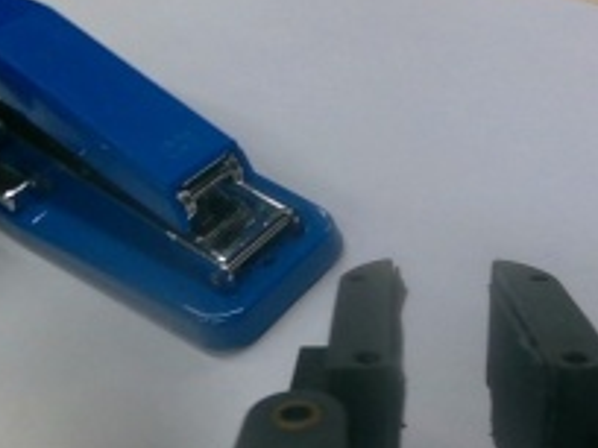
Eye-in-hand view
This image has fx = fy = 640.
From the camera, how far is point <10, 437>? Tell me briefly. Close to 154 mm.
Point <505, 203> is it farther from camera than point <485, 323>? yep
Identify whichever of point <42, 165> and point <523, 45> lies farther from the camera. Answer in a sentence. It would be point <523, 45>.
